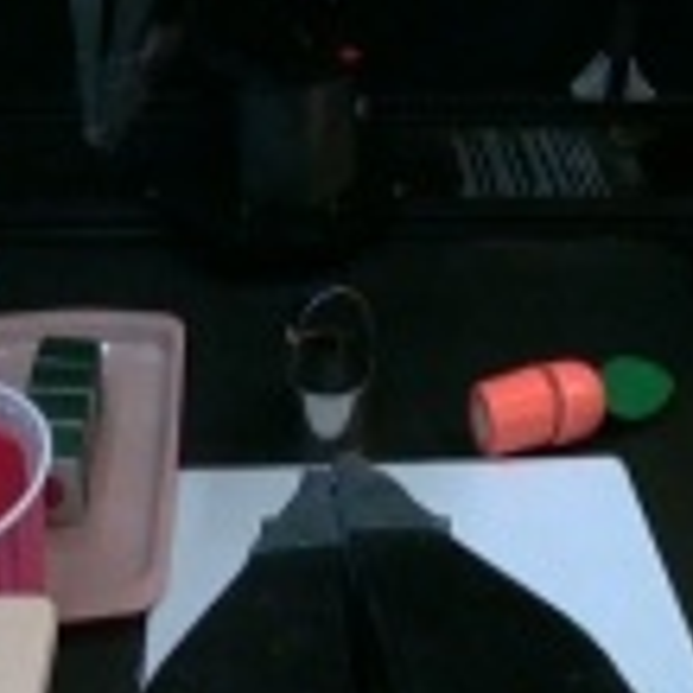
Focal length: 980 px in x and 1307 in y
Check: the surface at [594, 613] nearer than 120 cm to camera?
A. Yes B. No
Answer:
A
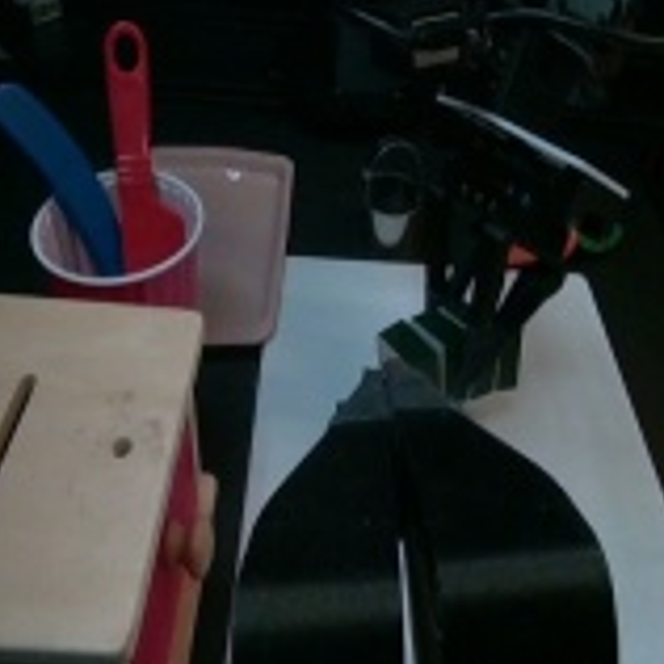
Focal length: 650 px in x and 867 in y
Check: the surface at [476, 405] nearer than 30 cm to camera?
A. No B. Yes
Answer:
A
